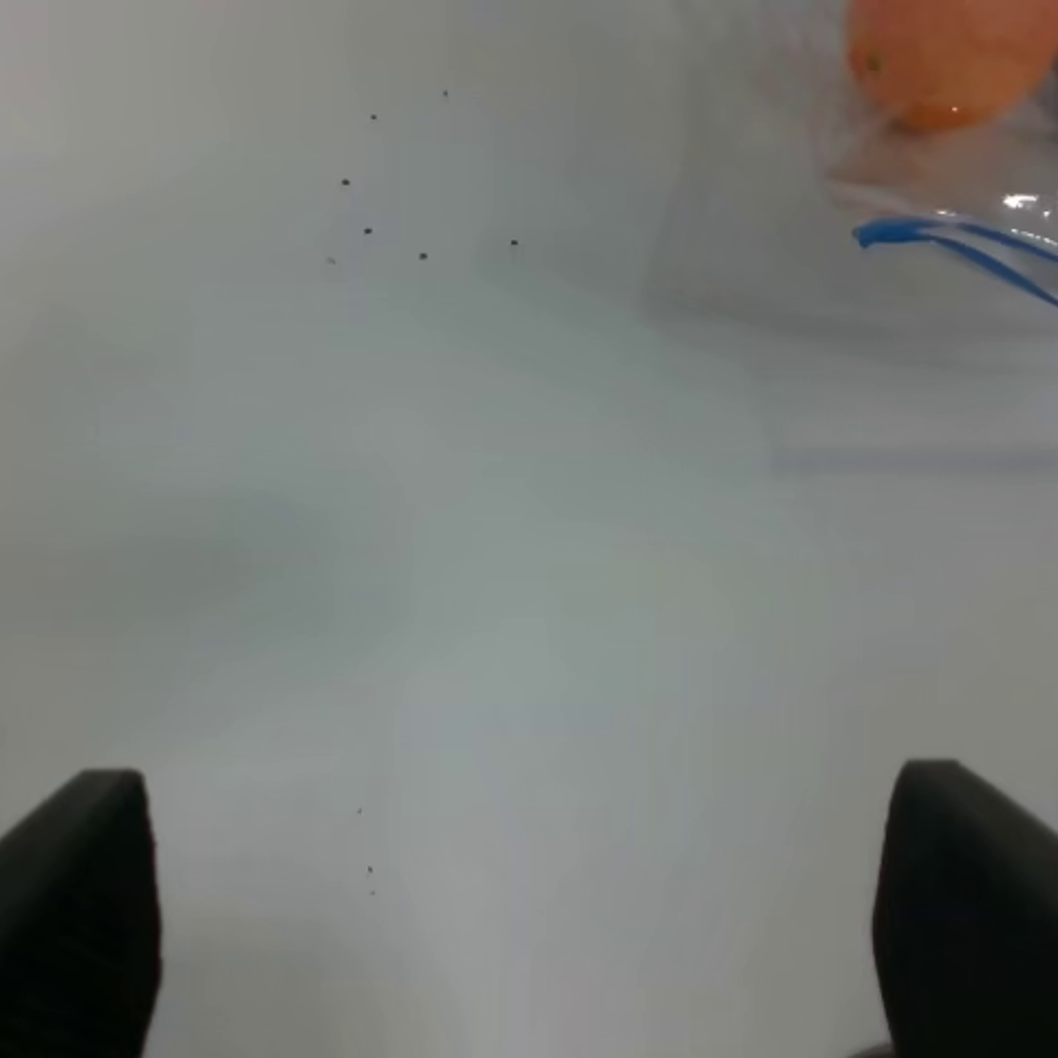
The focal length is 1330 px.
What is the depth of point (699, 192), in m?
0.489
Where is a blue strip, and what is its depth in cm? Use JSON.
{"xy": [891, 230], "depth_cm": 49.0}
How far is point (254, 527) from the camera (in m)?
0.438
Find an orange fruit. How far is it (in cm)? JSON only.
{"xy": [944, 65], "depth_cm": 50.0}
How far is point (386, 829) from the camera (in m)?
0.406
